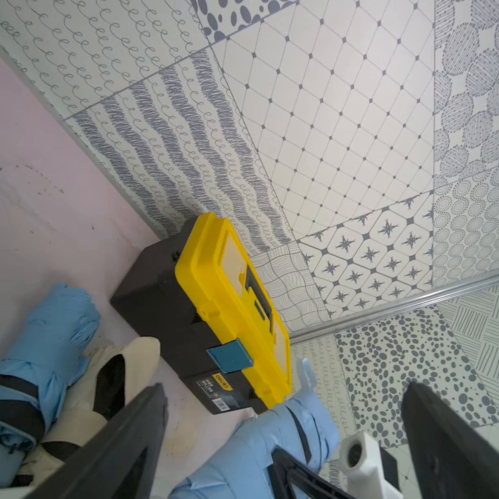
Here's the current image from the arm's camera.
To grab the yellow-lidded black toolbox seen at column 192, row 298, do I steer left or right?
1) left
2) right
1
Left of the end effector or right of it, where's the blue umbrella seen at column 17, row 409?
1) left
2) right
1
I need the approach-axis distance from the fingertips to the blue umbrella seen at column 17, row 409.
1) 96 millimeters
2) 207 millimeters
1
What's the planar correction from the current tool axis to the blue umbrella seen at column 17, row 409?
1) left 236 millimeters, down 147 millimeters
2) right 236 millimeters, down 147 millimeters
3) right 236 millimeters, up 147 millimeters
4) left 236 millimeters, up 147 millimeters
1
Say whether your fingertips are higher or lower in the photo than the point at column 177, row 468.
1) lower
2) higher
2
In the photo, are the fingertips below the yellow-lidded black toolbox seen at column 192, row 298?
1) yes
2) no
1
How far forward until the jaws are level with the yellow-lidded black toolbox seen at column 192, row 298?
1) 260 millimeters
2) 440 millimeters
1
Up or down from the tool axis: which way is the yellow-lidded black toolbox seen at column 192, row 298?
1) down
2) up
1
